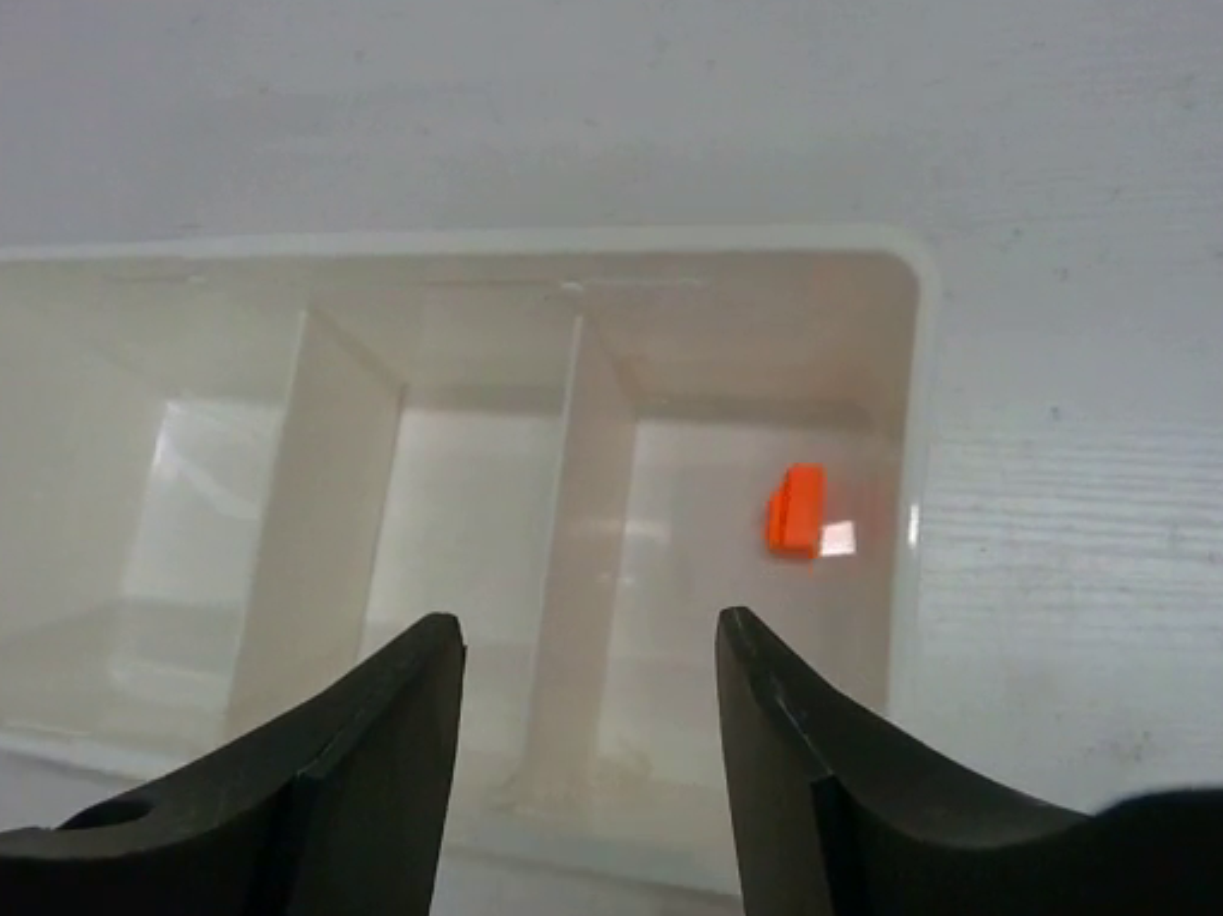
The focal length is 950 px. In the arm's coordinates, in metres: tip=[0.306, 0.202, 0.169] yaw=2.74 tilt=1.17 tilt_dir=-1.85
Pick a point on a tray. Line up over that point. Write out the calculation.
Tray: at (428, 245)
Going straight down, the gripper lands at: (743, 699)
Error right in the image ≈ -0.058 m
Error up in the image ≈ 0.107 m
Image right, in the arm's axes = (cos(yaw), sin(yaw)) = (cos(2.74), sin(2.74)) = (-0.920, 0.391)
Image up, in the arm's axes = (-sin(yaw), cos(yaw)) = (-0.391, -0.920)
Move = error right * image right + error up * image up = -0.058 * (-0.920, 0.391) + 0.107 * (-0.391, -0.920) = (0.012, -0.121) m
Target = tip + move = (0.306, 0.202) + (0.012, -0.121) = (0.318, 0.081) m
Distance to move = sqrt(0.012^2 + (-0.121)^2) = 0.122 m
Already lined up (within 0.02 m)? 0.122 >= 0.02, so no
